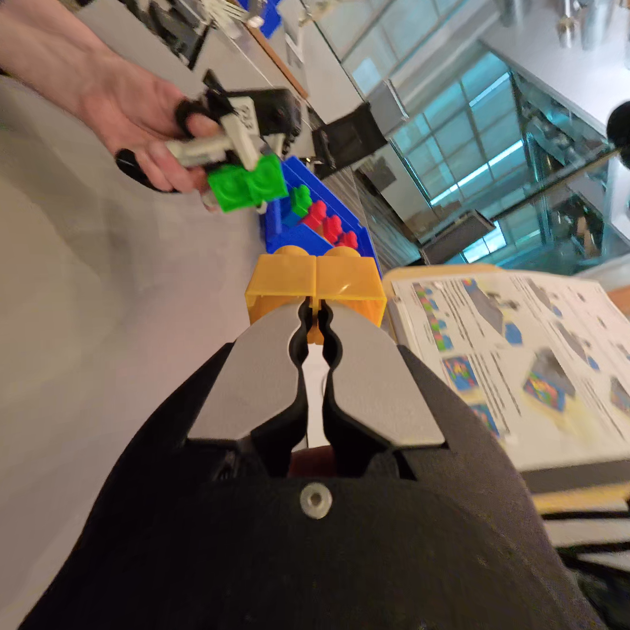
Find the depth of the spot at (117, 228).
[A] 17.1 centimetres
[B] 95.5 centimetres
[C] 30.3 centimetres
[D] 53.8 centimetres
C
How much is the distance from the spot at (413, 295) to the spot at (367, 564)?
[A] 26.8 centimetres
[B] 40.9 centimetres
B
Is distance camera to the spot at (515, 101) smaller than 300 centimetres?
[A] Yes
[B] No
B
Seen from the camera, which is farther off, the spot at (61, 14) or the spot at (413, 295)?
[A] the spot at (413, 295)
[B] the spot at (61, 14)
A
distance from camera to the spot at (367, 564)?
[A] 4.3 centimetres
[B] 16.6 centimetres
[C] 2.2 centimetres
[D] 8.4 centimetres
A
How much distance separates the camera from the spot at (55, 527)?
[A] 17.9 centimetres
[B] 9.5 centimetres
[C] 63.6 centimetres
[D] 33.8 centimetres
A
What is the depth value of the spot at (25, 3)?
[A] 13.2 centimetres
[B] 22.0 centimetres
B
